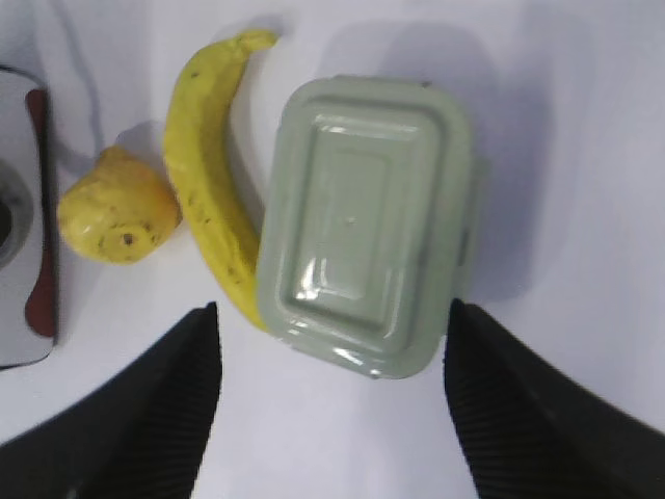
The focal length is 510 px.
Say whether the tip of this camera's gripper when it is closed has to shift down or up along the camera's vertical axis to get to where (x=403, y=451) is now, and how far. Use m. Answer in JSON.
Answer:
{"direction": "down", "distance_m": 0.103}

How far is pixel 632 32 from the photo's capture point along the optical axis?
0.816 ft

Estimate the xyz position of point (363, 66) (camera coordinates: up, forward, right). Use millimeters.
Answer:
(98, 306, 17)

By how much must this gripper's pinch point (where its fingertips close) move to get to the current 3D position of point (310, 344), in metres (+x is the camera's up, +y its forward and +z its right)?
(-0.031, 0.132, -0.011)

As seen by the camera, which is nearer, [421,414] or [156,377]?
[156,377]

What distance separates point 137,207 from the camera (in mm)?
324

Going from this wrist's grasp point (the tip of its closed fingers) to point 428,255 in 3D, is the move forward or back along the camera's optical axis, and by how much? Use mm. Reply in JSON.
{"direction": "forward", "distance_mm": 109}

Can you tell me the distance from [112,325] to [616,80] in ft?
1.226

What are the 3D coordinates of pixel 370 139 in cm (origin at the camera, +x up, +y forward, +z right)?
(4.3, 24.1, 1.7)

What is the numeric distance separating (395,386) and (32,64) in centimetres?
39.4

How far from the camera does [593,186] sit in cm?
25.6

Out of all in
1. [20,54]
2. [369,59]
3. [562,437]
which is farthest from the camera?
[20,54]

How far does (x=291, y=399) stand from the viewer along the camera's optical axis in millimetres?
329

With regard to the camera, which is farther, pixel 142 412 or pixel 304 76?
pixel 304 76

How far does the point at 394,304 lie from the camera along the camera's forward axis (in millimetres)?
238

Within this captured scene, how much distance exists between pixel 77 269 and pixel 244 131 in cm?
19.2

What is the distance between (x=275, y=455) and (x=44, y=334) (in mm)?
218

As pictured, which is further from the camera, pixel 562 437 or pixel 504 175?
pixel 504 175

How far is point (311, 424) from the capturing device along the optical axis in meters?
0.324

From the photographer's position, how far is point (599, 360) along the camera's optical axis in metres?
0.255

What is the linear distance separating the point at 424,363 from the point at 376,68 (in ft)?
0.563

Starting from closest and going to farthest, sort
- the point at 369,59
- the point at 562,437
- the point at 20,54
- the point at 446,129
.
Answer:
the point at 562,437 < the point at 446,129 < the point at 369,59 < the point at 20,54

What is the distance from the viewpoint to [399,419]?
0.299m

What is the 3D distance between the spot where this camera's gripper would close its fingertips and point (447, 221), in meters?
0.121

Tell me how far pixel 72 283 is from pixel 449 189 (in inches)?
13.11

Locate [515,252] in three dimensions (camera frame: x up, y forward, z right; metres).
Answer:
(-0.011, 0.271, 0.096)

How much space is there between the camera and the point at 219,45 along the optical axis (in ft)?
1.050
